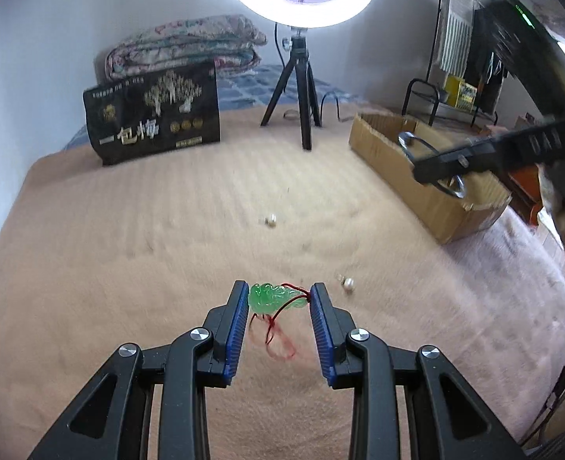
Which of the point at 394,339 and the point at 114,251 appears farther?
the point at 114,251

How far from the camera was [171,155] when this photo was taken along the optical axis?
358 millimetres

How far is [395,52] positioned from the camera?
4.941ft

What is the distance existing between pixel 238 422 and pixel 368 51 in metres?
2.19

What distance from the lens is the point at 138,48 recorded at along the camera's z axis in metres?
0.66

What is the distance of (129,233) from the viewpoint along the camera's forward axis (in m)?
0.23

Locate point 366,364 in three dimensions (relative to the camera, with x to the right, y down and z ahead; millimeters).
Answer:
(26, 41, 62)

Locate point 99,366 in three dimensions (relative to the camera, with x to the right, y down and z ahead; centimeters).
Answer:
(-14.9, 11.2, 13.1)

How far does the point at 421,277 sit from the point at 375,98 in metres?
2.12

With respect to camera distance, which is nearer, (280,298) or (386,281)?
(280,298)

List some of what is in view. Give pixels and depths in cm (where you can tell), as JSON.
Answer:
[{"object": "green pendant", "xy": [274, 299], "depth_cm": 11.8}, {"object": "black tripod", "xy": [302, 93], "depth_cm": 36.1}, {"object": "ring light", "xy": [302, 6]}, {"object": "black printed bag", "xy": [151, 113], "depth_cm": 31.9}, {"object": "folded floral quilt", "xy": [186, 43], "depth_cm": 75.2}, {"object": "tan blanket", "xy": [139, 235], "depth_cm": 23.3}]

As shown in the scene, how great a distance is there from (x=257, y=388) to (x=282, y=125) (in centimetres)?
45.8

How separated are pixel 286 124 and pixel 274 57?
1293 millimetres

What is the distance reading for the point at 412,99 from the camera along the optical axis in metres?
1.80

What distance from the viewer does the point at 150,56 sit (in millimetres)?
720

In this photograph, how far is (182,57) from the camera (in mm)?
794

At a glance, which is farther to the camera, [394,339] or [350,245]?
[350,245]

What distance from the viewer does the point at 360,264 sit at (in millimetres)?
225
